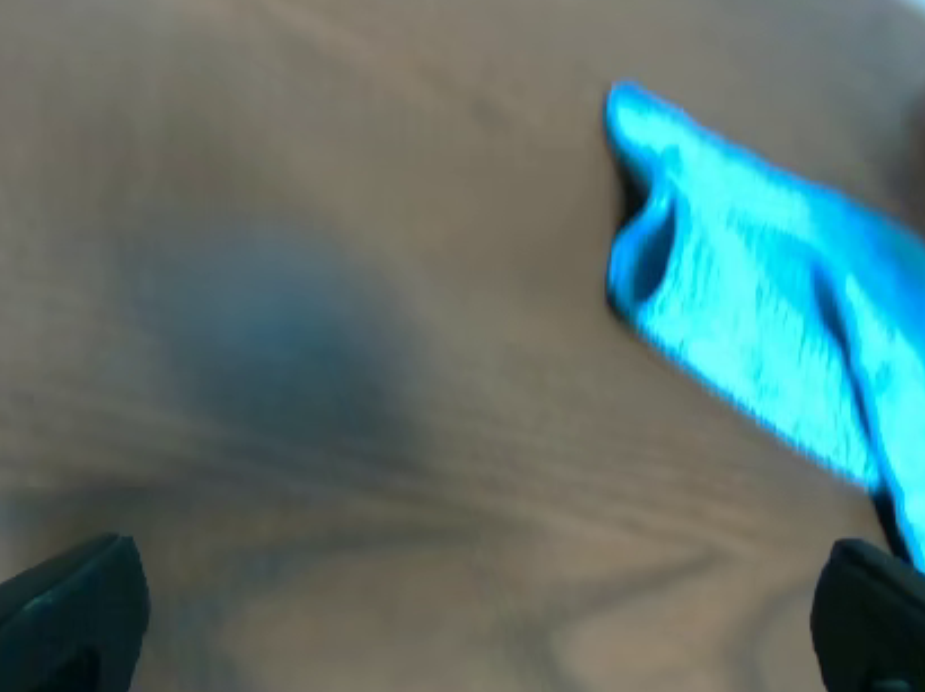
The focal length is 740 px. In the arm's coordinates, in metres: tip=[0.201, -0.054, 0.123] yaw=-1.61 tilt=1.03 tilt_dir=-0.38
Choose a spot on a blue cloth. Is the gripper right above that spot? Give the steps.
Blue cloth: at (806, 305)
Where the gripper would land: (228, 642)
Offset right in the image ≈ 0.249 m
Offset up in the image ≈ 0.161 m
Image right, in the arm's axes = (cos(yaw), sin(yaw)) = (cos(-1.61), sin(-1.61)) = (-0.039, -0.999)
Image up, in the arm's axes = (-sin(yaw), cos(yaw)) = (0.999, -0.039)
Move = offset right × image right + offset up × image up = 0.249 × (-0.039, -0.999) + 0.161 × (0.999, -0.039) = (0.151, -0.255) m
Target = tip + move = (0.201, -0.054) + (0.151, -0.255) = (0.352, -0.309) m
Length of the move = √(0.151² + (-0.255)²) = 0.296 m
Lined up (within 0.02 m)? 0.296 ≥ 0.02, so no
